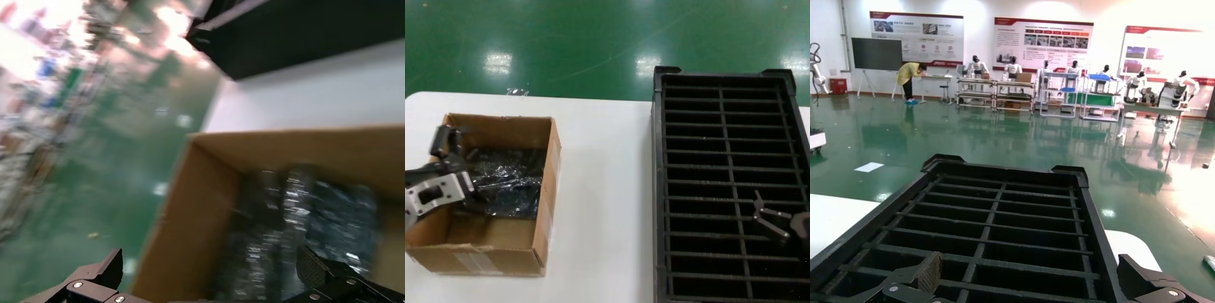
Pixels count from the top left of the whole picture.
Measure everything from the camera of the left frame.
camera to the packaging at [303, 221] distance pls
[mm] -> The packaging at [303, 221] sits about 247 millimeters away.
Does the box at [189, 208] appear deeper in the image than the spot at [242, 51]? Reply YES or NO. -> NO
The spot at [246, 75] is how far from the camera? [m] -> About 0.553 meters from the camera.
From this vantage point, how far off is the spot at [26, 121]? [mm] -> The camera is 5654 millimeters from the spot at [26, 121].
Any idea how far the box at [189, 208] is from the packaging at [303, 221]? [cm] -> roughly 13.7 centimeters
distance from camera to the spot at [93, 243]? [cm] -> 271.6 centimeters.
